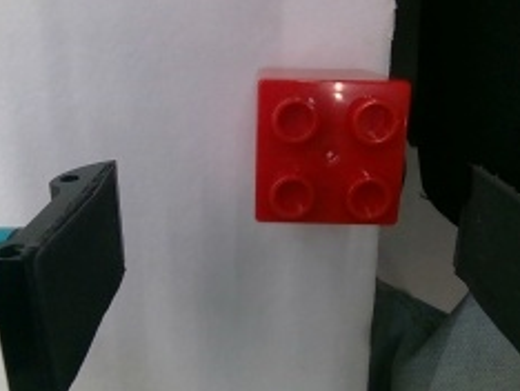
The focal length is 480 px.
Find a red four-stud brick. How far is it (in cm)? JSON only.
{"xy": [332, 147], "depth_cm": 10.1}
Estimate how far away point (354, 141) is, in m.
0.10
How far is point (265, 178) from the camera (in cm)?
10.2
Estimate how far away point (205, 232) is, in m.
0.15
